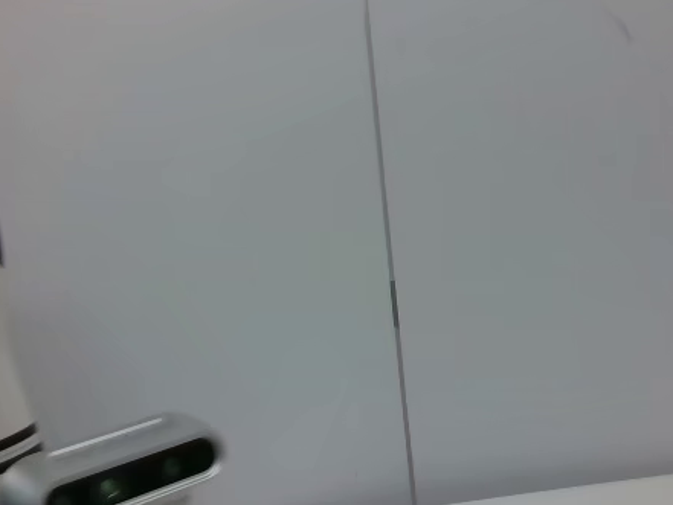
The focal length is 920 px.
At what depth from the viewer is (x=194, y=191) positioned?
901 millimetres

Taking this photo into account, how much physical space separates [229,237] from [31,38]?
26.1 cm

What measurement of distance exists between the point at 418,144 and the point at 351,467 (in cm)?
32.7

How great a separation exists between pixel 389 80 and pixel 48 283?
1.258ft

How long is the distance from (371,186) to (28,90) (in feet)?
1.107

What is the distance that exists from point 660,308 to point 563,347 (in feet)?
0.330

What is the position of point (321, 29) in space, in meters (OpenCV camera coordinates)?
(-0.014, -0.214, 0.890)

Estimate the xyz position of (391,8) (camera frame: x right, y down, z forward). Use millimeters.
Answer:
(53, -234, 889)

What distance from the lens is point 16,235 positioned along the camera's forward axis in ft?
2.957

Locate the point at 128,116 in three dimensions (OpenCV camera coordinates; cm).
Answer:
(-19.8, -13.0, 89.5)

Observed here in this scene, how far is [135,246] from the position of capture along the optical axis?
0.904 meters

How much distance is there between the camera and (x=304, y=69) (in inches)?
35.15

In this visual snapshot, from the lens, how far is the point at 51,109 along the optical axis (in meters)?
0.894

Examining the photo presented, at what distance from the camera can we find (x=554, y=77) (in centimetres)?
88.9

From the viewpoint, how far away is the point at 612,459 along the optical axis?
2.990 ft

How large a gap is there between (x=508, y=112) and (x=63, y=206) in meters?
0.439

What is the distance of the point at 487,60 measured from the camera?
89.0 centimetres

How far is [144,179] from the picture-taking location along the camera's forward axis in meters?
0.900
